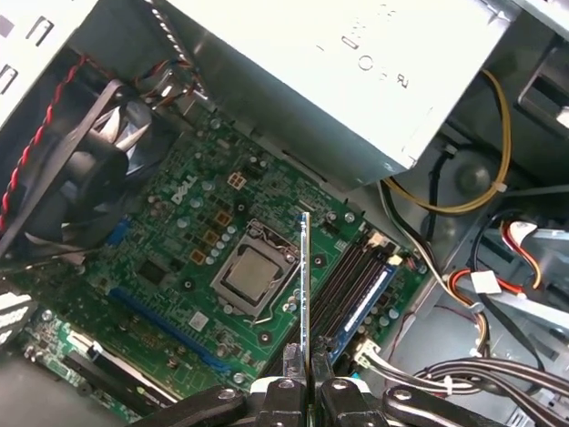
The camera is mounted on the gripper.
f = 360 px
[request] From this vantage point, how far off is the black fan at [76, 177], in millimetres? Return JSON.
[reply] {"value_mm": 174}
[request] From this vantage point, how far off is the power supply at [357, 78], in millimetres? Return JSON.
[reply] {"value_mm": 152}
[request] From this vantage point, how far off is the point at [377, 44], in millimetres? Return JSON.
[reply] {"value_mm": 152}
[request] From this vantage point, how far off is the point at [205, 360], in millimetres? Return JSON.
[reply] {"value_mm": 275}
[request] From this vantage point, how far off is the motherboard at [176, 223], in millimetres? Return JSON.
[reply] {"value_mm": 292}
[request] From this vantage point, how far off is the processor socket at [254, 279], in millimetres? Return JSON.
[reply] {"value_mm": 286}
